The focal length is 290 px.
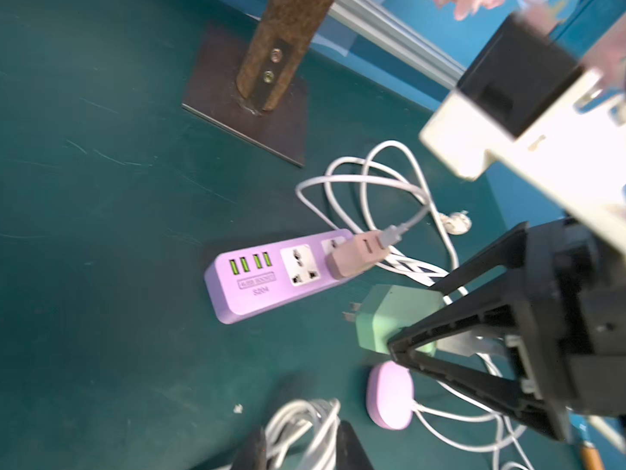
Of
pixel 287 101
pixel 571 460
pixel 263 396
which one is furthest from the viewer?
pixel 571 460

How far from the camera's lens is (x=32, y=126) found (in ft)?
0.699

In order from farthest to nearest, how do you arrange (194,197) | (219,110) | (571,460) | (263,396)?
1. (571,460)
2. (219,110)
3. (194,197)
4. (263,396)

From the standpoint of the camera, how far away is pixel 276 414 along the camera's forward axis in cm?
21.8

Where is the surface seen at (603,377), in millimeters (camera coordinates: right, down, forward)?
(95, 44, 95)

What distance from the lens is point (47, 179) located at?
20.4 centimetres

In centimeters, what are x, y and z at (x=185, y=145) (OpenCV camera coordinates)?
(-12.1, -7.8, 27.7)

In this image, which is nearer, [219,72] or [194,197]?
[194,197]

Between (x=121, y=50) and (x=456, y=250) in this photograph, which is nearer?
(x=121, y=50)

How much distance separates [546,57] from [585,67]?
11 mm

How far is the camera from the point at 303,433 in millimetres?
222

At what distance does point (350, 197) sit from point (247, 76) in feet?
0.568

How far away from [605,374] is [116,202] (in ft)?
0.945

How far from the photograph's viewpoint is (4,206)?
7.26 inches

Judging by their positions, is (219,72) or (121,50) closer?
(121,50)

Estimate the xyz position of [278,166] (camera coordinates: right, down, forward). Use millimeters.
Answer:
(-40, -70, 333)

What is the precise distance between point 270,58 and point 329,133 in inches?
5.20

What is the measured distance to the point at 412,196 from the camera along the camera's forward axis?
465mm

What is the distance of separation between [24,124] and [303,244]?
0.225 m

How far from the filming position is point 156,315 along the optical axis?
20.6 centimetres

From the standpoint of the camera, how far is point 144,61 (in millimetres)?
288

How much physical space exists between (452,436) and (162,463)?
0.308 meters

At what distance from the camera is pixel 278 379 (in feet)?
0.779
